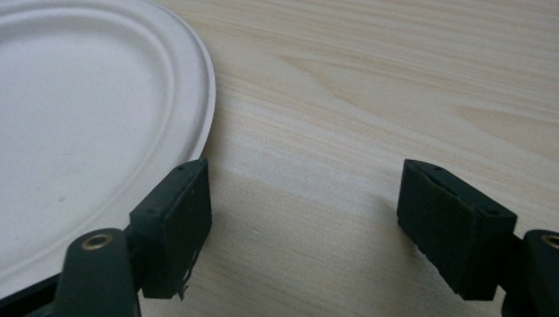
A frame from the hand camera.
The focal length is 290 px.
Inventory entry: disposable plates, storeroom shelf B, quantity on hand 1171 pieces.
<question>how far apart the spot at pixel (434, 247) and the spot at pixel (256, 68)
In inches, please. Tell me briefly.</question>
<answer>~4.3 in</answer>
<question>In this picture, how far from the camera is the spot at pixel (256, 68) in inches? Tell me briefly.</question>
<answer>Close to 5.6 in.</answer>
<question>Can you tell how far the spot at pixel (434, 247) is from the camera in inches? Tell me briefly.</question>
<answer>2.9 in or so.</answer>
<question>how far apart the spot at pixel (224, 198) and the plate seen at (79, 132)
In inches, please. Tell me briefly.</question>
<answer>My estimate is 2.8 in.</answer>
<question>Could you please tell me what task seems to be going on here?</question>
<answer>An open gripper is held over a table beside a plate, perhaps about to pick something up or having just let go.</answer>
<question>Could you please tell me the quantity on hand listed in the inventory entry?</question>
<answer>The quantity on hand is 1171 pieces.</answer>
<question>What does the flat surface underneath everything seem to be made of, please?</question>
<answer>It seems to be made of light-coloured wood or a wood-grain laminate.</answer>
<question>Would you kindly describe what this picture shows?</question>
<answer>The picture shows two dark gripper fingers, spread apart, above a pale wood-grain tabletop with part of a round white plate at the left.</answer>
